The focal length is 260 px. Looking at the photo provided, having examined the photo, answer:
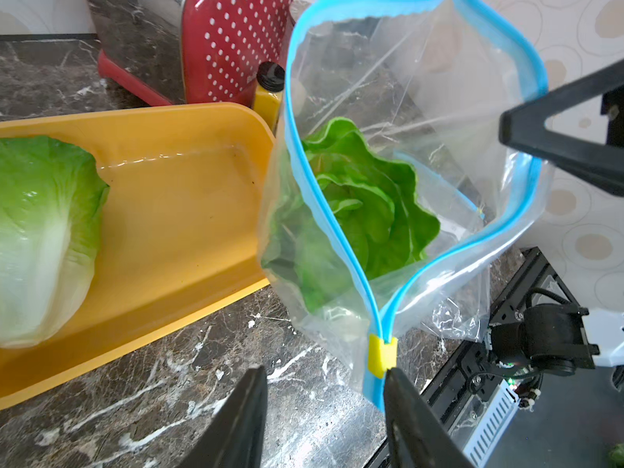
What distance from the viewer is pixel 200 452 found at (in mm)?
62

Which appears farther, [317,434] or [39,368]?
[317,434]

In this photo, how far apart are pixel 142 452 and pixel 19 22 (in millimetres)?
579

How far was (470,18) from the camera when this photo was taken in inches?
5.57

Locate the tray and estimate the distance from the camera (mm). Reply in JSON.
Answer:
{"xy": [179, 210], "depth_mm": 368}

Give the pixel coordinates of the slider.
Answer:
(382, 356)

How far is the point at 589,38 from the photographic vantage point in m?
0.449

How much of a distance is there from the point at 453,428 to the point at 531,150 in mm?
419

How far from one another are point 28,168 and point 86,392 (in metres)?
0.209

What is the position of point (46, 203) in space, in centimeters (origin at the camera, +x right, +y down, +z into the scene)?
(-24.0, -2.6, 24.9)

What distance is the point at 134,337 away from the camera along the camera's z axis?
0.296 m

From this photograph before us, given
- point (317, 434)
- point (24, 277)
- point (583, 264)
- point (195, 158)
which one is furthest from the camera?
point (583, 264)

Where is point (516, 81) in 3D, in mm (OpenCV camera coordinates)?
(111, -77, 136)

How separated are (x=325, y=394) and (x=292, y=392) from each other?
45 mm

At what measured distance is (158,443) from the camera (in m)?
0.278

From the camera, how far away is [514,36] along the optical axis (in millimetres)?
132

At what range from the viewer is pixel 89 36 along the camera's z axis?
16.96 inches

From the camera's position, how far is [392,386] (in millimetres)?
83
